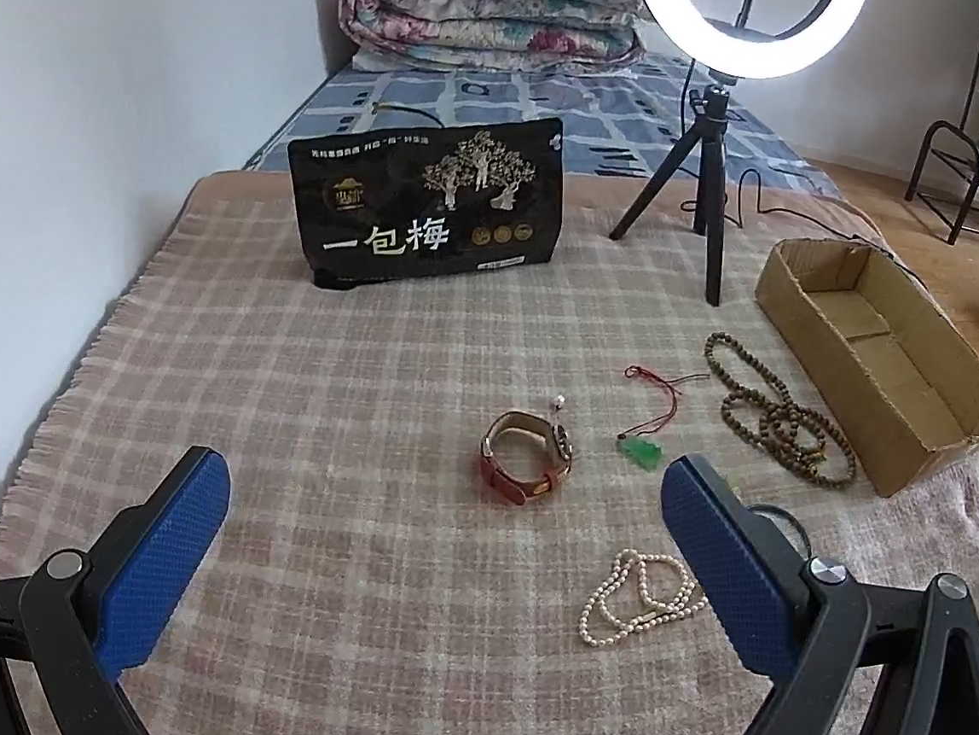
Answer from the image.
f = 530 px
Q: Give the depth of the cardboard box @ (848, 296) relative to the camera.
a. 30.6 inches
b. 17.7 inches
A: b.
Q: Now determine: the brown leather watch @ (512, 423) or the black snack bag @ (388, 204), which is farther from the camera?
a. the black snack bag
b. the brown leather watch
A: a.
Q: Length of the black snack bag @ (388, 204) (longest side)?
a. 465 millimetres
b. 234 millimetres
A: b.
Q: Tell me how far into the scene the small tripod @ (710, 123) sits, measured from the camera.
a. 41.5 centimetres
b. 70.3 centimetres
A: a.
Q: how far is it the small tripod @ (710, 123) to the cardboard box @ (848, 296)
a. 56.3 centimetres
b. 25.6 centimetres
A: b.
